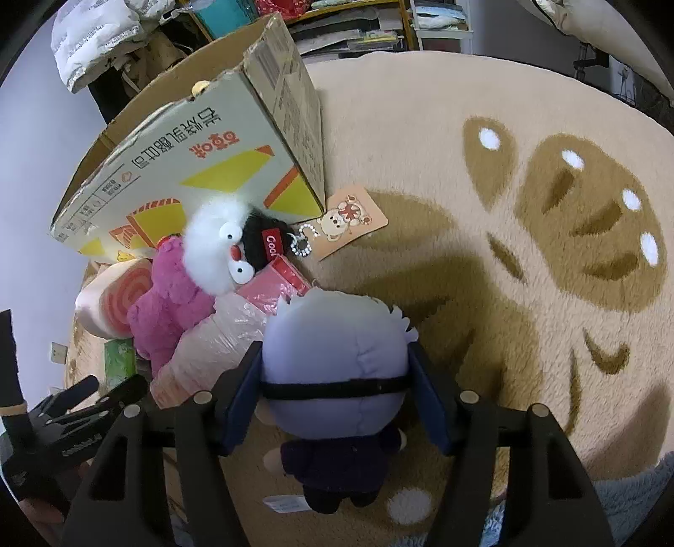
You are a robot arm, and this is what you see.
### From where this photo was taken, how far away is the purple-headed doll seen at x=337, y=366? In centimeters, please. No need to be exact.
~9 cm

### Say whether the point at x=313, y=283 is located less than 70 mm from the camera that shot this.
no

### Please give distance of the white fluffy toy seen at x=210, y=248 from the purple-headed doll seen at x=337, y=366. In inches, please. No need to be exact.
~4 in

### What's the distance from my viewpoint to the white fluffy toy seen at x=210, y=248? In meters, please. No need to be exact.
~0.13 m

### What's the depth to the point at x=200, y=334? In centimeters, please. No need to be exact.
~14 cm

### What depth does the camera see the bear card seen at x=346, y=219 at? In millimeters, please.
~162 mm

